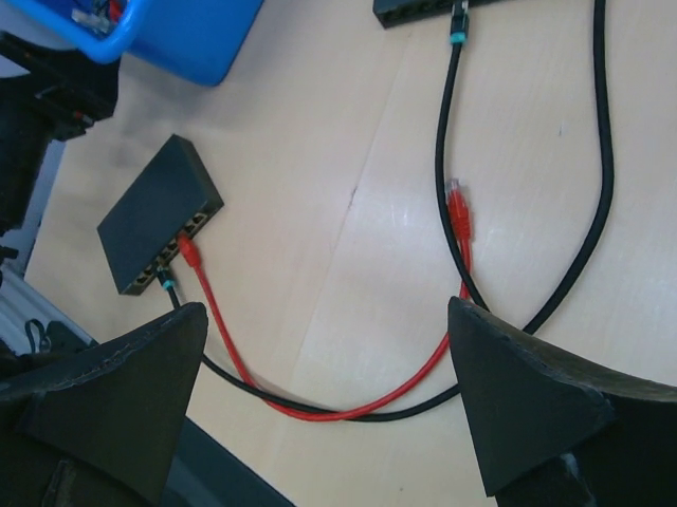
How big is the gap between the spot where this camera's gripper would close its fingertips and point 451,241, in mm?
161

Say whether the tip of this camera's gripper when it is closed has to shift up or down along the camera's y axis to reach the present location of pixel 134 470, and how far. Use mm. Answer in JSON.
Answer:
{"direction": "down", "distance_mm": 31}

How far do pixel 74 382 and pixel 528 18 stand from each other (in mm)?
341

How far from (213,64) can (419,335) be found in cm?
34.2

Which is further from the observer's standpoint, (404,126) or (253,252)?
(253,252)

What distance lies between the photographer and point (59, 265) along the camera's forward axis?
1.867 ft

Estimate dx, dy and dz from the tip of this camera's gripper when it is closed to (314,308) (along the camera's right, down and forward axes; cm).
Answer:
(-1.6, 2.4, 20.0)

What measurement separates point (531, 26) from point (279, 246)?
10.14 inches

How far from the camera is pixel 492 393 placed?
10.6 centimetres

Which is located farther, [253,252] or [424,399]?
[253,252]

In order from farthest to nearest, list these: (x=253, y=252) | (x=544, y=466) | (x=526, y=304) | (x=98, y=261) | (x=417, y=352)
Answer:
1. (x=98, y=261)
2. (x=253, y=252)
3. (x=417, y=352)
4. (x=526, y=304)
5. (x=544, y=466)

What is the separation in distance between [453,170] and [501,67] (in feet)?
0.264

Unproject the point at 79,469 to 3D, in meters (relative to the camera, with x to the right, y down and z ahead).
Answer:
(-0.049, 0.040, 0.078)

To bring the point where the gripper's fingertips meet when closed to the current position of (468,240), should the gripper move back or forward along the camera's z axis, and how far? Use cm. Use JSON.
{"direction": "forward", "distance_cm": 13.7}

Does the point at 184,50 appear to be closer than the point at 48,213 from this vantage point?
Yes

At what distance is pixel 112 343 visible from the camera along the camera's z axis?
0.103 metres

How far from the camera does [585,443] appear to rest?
66mm

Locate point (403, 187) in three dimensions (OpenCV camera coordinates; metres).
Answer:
(0.049, -0.053, 0.323)

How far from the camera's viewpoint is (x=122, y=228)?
1.505 ft

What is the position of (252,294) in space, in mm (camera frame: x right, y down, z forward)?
(-81, 35, 386)

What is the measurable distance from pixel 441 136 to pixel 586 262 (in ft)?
0.419

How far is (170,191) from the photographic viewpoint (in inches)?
16.73

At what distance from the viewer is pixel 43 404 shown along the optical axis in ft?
0.225

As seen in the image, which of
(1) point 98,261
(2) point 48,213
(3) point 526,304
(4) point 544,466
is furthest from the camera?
(2) point 48,213

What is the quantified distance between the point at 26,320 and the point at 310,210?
49.8cm

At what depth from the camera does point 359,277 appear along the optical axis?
33.2 cm

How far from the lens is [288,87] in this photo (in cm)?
39.9
